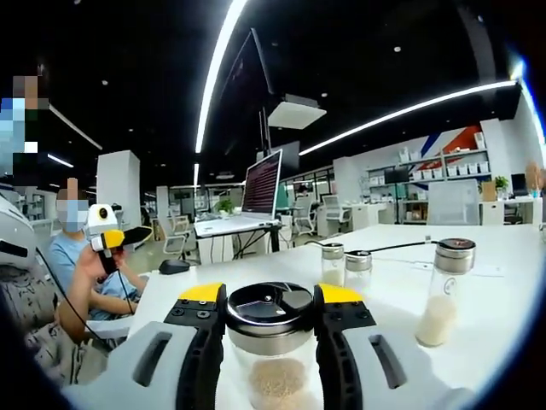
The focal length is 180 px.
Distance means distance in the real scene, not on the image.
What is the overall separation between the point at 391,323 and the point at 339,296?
0.633 feet

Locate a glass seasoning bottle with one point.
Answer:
(270, 359)

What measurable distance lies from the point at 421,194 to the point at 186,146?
6693 mm

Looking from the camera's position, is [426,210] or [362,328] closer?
[362,328]

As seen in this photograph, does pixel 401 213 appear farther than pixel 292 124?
Yes

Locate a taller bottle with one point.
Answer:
(442, 295)

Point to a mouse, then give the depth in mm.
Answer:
[173,266], 452 mm

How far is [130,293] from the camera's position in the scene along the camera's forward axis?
1.780 feet

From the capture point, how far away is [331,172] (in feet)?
17.621

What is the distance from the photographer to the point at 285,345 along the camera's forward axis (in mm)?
77

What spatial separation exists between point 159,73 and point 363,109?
407.7 centimetres

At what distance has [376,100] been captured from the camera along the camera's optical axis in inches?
112.29

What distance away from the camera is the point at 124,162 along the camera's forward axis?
3373 millimetres

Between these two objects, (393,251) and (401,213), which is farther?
(401,213)

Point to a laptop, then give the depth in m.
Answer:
[263, 184], 0.694 m

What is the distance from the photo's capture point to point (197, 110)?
3.012m

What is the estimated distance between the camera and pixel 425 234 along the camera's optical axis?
0.555m

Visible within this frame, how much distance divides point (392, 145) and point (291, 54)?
13.759 feet

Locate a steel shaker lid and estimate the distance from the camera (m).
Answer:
(270,309), 0.087 m

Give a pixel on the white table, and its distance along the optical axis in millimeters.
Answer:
(392, 299), 227 millimeters

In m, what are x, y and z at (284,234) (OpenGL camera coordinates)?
(0.159, -0.364, -2.185)

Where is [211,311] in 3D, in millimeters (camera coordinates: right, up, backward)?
(-28, -50, -70)

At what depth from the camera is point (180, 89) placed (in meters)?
2.289
